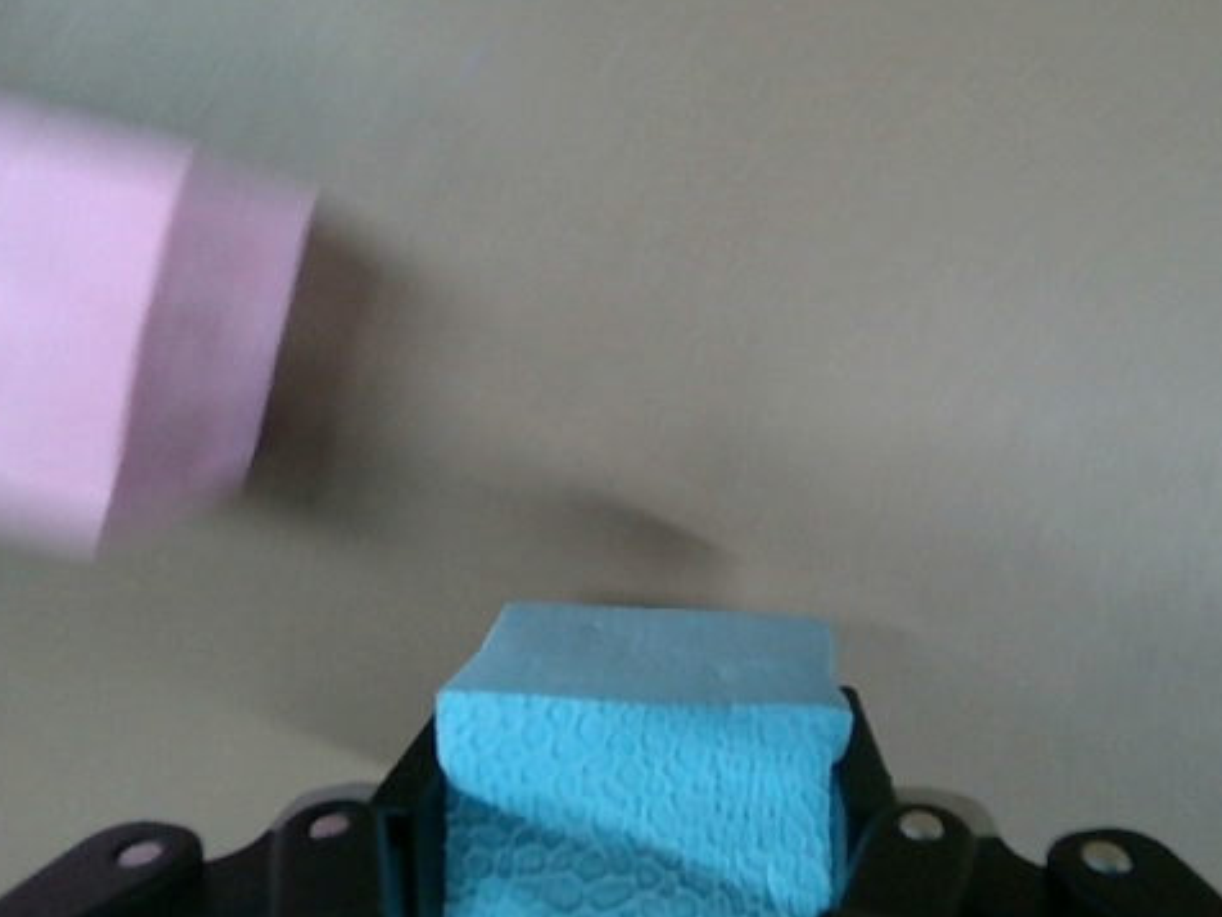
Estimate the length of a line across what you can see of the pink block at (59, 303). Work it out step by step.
Actual span ≈ 9.1 cm
Edges: (0, 535), (106, 125)
Span in pixels = √((106 - 0)² + (535 - 125)²) = 423 px
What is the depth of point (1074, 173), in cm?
21.4
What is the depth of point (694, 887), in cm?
13.4
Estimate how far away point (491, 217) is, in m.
0.210
